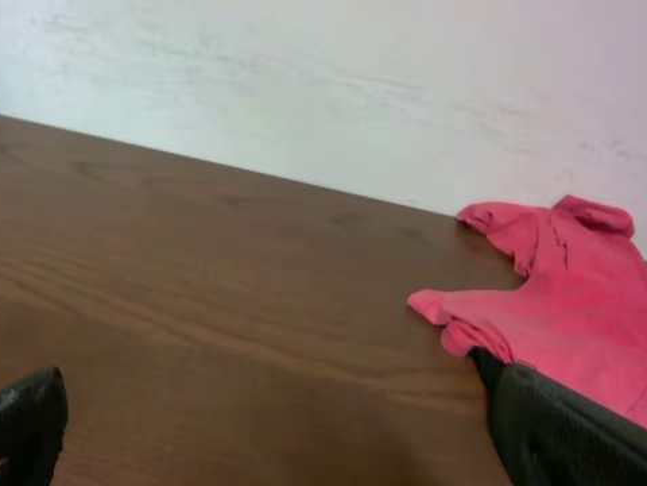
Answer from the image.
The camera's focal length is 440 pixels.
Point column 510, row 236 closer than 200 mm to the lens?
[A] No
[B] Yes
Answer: A
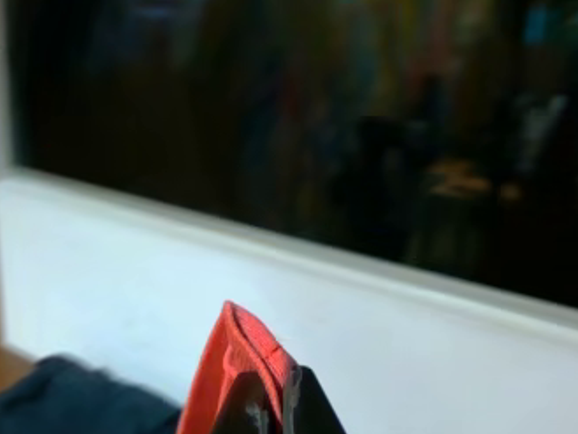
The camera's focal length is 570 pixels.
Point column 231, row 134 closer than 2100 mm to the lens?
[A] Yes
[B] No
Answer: A
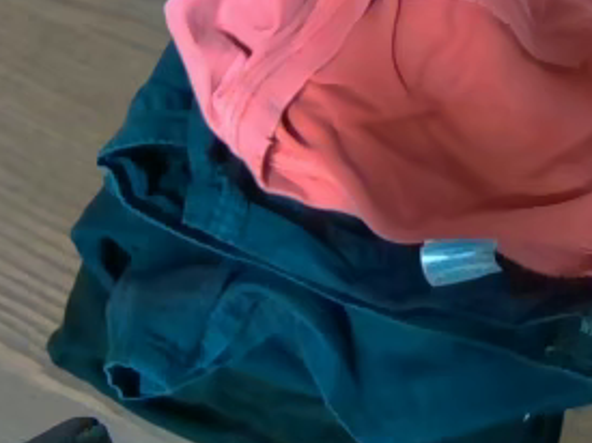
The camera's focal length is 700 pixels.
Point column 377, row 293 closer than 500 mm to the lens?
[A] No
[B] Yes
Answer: B
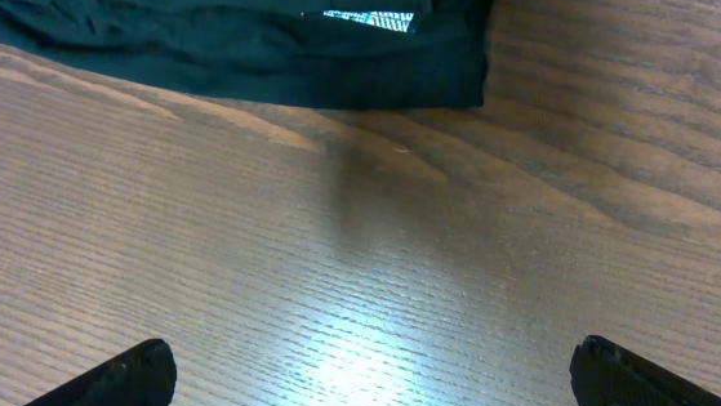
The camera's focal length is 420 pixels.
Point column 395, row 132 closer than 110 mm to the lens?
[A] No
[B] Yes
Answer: A
